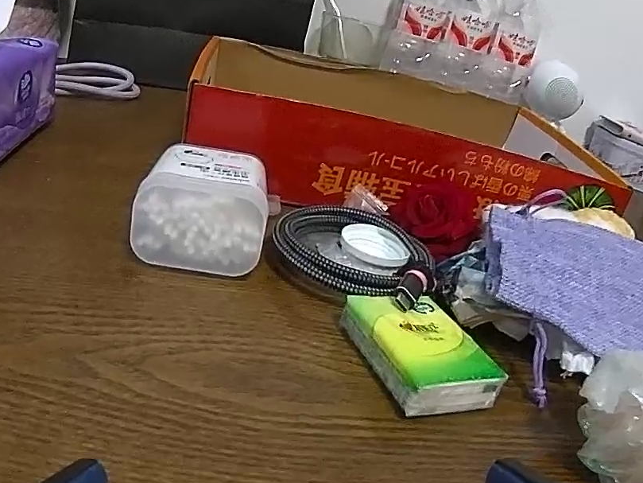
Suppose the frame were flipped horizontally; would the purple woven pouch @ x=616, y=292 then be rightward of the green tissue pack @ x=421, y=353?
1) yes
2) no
2
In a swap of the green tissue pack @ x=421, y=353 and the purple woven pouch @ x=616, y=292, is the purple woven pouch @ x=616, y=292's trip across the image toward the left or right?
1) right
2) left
2
